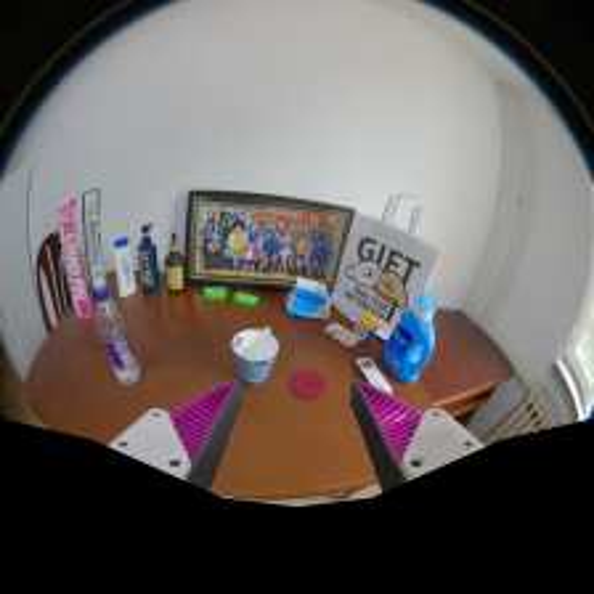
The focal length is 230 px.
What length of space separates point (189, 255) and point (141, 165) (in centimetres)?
42.8

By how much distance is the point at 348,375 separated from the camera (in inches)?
22.25

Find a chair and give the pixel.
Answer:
(51, 274)

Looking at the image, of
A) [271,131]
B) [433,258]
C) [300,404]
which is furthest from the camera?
[271,131]

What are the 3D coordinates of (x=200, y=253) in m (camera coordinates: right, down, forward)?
(-0.355, -0.153, 0.776)

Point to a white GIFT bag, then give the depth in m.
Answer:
[385, 269], 0.663 m

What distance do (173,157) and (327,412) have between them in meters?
0.929

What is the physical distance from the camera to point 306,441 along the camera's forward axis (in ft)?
1.268

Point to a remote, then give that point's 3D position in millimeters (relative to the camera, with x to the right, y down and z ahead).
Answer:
(375, 377), at (195, 208, 540)

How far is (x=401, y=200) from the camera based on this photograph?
86.1 cm

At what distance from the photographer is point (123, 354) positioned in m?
0.352

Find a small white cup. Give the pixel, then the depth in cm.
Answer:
[255, 354], 51.1 cm

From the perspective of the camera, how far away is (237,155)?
2.254ft

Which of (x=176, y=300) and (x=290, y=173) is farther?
(x=290, y=173)

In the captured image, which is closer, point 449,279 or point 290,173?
point 290,173

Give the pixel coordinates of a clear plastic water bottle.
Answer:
(118, 340)

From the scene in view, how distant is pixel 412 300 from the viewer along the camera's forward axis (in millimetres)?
615

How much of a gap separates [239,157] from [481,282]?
58.32 inches

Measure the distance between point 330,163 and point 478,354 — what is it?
1093mm

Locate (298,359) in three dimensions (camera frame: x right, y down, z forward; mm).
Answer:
(0, 165, 587)

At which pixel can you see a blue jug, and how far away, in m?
[412, 338], 0.535 m

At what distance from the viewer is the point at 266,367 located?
44.4 cm

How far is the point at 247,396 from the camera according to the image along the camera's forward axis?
45.7 centimetres
